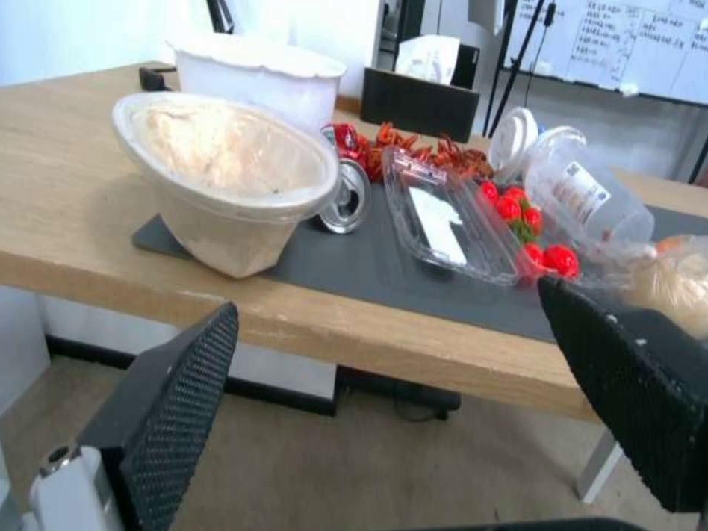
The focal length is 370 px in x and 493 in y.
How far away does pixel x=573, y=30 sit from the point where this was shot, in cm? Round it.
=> Pixel x=573, y=30 appears at a camera distance of 219 cm.
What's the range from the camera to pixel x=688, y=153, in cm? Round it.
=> Seen from the camera, pixel x=688, y=153 lies at a depth of 265 cm.
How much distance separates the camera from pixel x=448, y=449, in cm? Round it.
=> The camera sees pixel x=448, y=449 at a depth of 109 cm.
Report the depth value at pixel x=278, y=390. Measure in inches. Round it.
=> The camera is separated from pixel x=278, y=390 by 43 in.
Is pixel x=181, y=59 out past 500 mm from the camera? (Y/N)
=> N
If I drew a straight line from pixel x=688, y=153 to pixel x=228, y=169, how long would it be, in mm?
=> The direct distance between pixel x=688, y=153 and pixel x=228, y=169 works out to 3528 mm.
